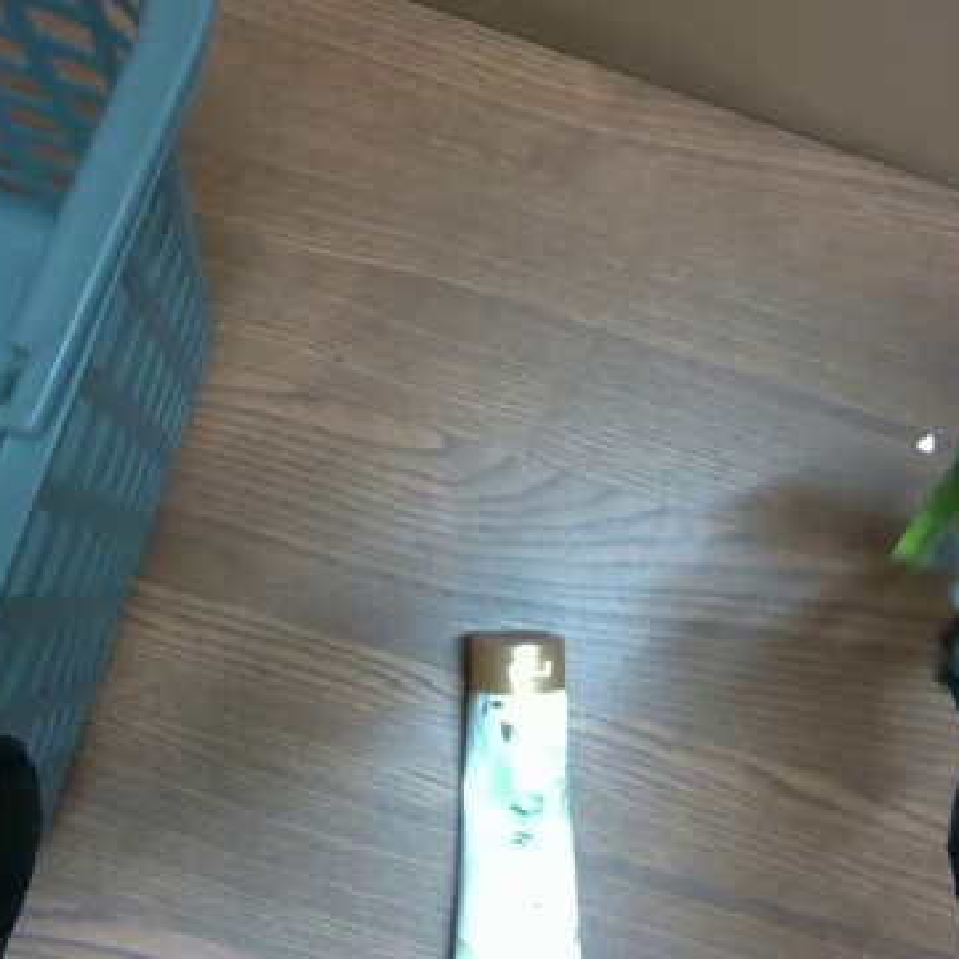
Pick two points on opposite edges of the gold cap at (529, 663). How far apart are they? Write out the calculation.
Real span ≈ 4.6 cm
Endpoints: (472, 663), (563, 663)
Span in the image = 563 − 472 = 91 px
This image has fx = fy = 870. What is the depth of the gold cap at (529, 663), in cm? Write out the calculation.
Distance from the camera = focal length × real span ÷ span in the image = 870 × 4.6 ÷ 91 = 44.0 cm
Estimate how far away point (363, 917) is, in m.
0.438
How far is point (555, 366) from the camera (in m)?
0.496
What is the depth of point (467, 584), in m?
0.471
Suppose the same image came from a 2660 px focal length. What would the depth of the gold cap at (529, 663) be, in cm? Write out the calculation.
Distance from the camera = focal length × real span ÷ span in the image = 2660 × 4.6 ÷ 91 = 134.5 cm
